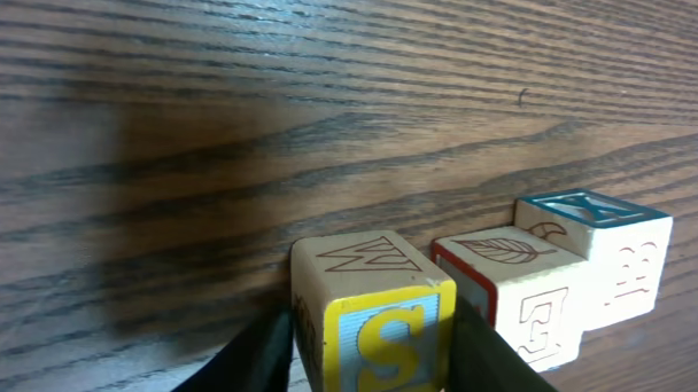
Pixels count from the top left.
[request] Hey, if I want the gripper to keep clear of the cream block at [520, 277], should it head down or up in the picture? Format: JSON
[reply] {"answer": "down"}
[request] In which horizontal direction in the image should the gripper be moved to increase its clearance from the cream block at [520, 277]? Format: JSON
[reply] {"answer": "left"}
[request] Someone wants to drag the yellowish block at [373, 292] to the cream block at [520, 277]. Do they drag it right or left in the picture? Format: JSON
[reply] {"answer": "right"}
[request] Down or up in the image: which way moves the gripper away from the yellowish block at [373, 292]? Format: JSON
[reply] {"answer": "down"}
